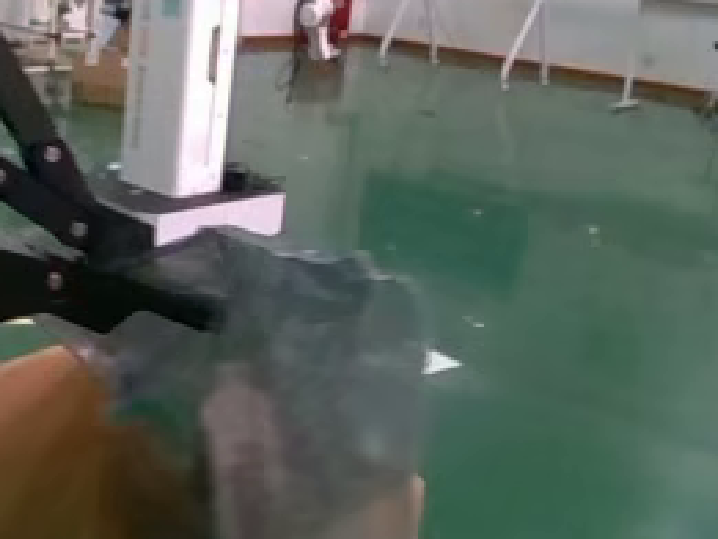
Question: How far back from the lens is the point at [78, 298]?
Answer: 293 mm

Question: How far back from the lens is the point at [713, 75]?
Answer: 6792 mm

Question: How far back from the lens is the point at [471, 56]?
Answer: 7458 mm

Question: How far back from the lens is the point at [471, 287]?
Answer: 3706 mm

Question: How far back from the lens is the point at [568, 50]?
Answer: 7052 mm

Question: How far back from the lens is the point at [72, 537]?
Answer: 707 mm

